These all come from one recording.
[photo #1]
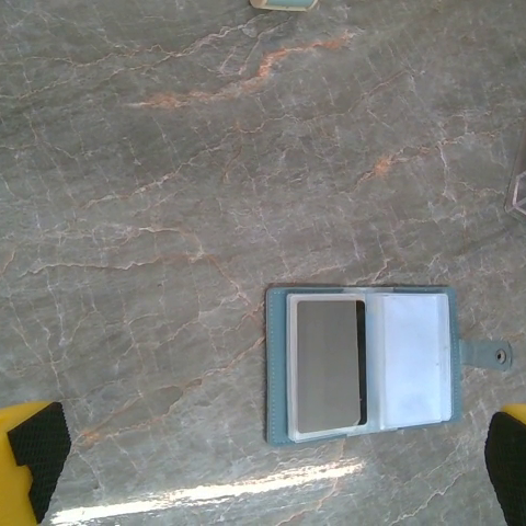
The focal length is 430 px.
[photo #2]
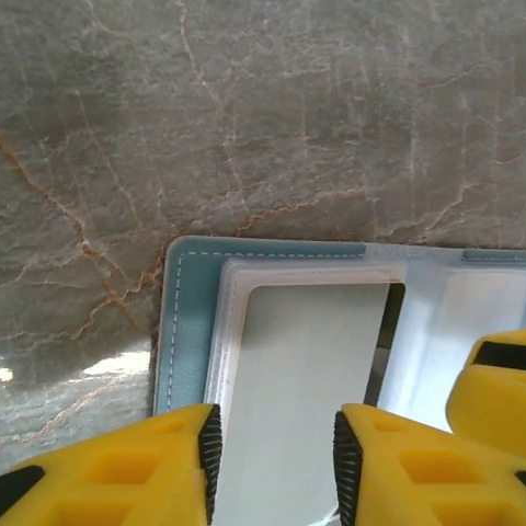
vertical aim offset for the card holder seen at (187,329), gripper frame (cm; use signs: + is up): 1.1
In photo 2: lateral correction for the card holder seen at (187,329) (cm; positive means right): -2.2
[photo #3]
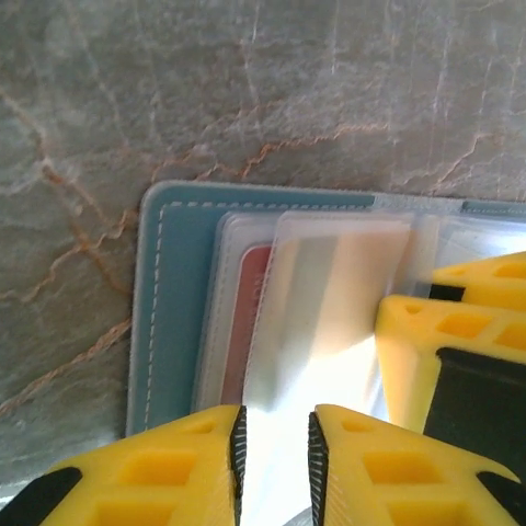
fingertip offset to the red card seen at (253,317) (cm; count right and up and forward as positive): (-0.5, 2.0, 1.2)
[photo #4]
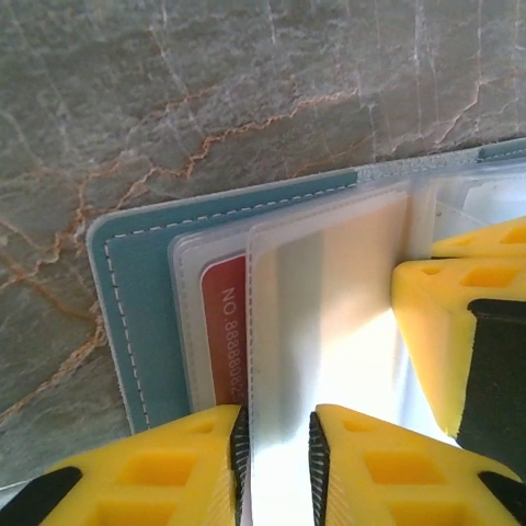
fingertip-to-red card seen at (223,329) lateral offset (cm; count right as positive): -1.1
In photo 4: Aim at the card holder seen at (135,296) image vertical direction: up
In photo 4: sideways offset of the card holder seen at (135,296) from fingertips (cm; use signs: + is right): -2.7
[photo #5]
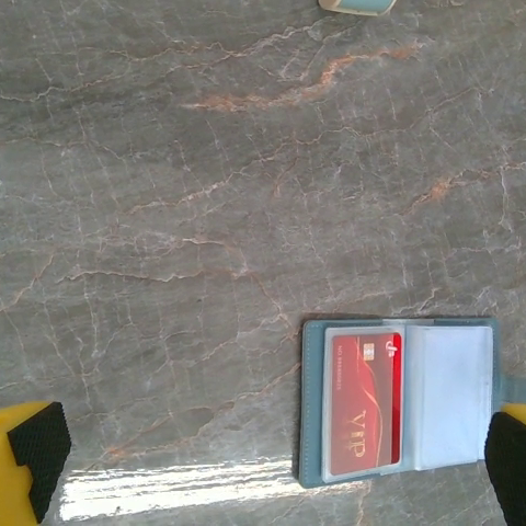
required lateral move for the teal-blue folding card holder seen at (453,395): right
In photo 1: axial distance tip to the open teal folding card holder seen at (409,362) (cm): 18.4
